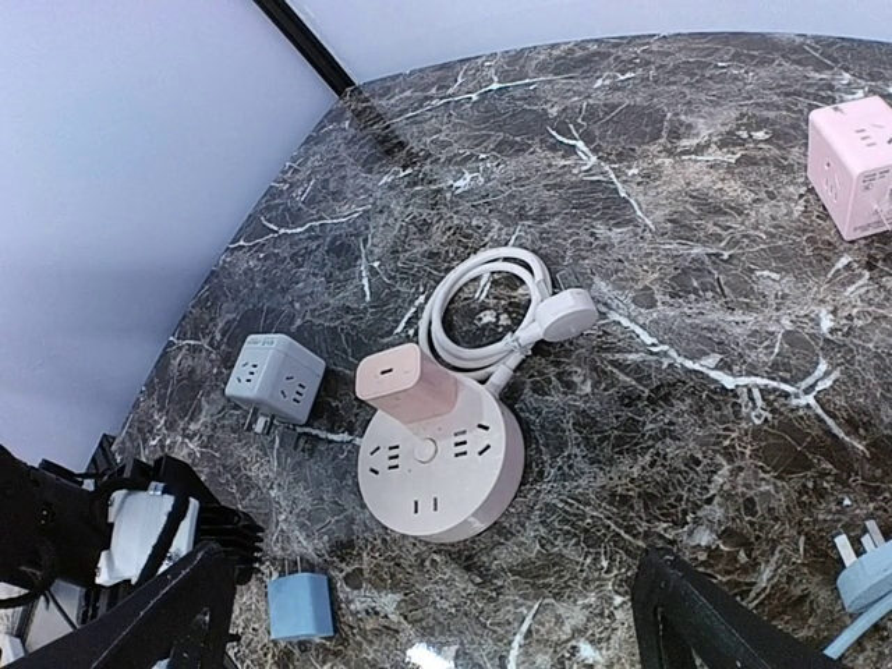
(1) From the tips of the fingers, how far forward along the approach axis is the plug @ (273, 382)? Round it.
Solution: Something like 24 cm.
(2) Please report the left/right offset of the plug @ (273, 382) from the gripper. Round it.
Solution: Roughly 12 cm left.
